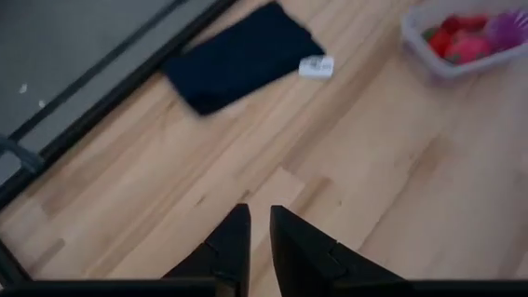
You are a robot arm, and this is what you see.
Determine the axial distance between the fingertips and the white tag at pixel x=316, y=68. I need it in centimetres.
39.0 cm
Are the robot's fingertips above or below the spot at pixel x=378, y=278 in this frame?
above
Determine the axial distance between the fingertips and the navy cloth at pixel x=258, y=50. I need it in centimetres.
41.0 cm
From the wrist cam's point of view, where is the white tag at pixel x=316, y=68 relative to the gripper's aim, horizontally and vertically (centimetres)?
right 11.7 cm, up 4.3 cm
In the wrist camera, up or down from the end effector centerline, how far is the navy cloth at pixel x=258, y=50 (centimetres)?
up 6.8 cm
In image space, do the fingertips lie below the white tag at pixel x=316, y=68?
yes
